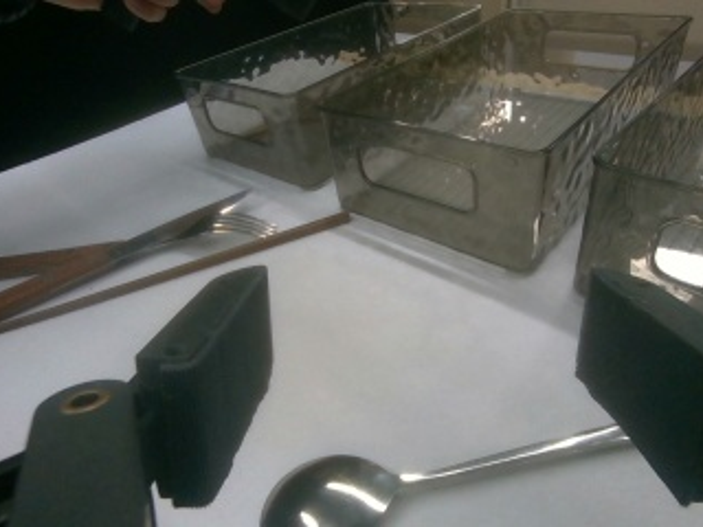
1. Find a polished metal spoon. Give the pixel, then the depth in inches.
(346, 495), 7.3 inches
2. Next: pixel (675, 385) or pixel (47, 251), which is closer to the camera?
pixel (675, 385)
